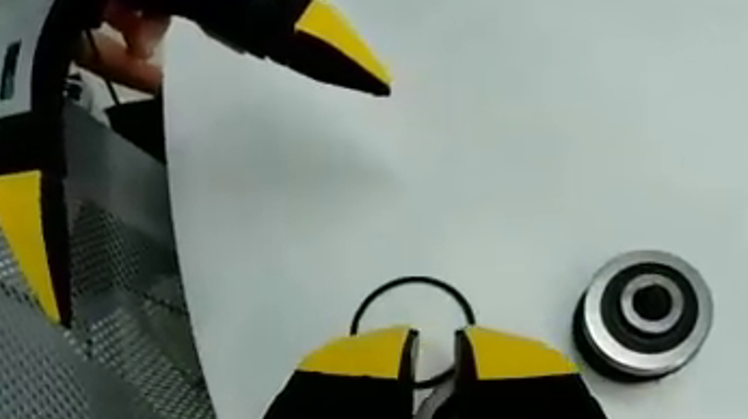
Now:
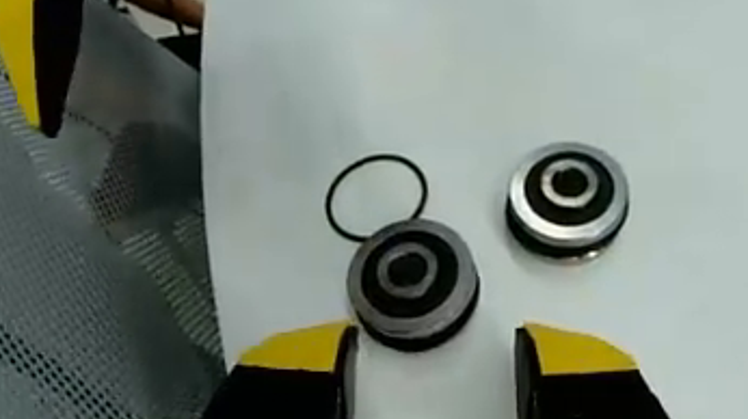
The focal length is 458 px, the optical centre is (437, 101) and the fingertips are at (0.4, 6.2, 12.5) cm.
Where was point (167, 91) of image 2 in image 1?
[121, 177]
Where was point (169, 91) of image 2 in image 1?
[124, 177]
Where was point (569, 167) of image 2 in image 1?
[650, 283]
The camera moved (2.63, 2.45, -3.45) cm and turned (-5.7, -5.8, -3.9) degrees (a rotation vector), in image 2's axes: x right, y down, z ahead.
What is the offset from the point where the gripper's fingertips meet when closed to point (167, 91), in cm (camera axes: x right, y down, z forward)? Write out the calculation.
Same point in image 1: (121, 177)
Lens distortion: too large to triangulate
Estimated depth: about 25.8 cm
Right of the camera: about -17.3 cm
Down from the camera: about -0.6 cm
Offset = (right, down, depth) - fingertips = (-17.3, -0.6, 25.8) - (0.4, 6.2, 12.5) = (-17.7, -6.8, 13.3) cm
Between the fingers? no
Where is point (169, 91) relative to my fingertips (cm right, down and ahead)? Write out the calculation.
Same point in image 1: (124, 177)
Lens distortion: too large to triangulate
Estimated depth: about 25.9 cm
Right of the camera: about -17.2 cm
Down from the camera: about -0.6 cm
Offset = (right, down, depth) - fingertips = (-17.2, -0.6, 25.9) - (0.4, 6.2, 12.5) = (-17.6, -6.8, 13.4) cm
Between the fingers? no
